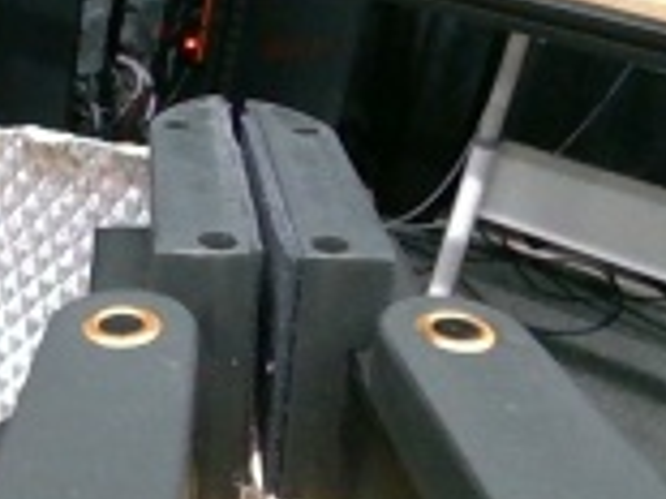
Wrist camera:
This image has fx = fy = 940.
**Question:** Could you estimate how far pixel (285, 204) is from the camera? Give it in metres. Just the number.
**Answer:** 0.09

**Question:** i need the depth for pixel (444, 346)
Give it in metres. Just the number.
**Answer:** 0.08

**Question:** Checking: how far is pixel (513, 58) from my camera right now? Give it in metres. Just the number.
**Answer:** 1.52

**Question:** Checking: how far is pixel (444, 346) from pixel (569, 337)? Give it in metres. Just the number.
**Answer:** 1.87

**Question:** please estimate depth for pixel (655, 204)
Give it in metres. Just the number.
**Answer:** 1.58

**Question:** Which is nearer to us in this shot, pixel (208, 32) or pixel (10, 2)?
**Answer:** pixel (10, 2)

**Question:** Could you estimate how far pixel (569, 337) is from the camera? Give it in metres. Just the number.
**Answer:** 1.89

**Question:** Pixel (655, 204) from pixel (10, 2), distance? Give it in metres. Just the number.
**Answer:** 1.07

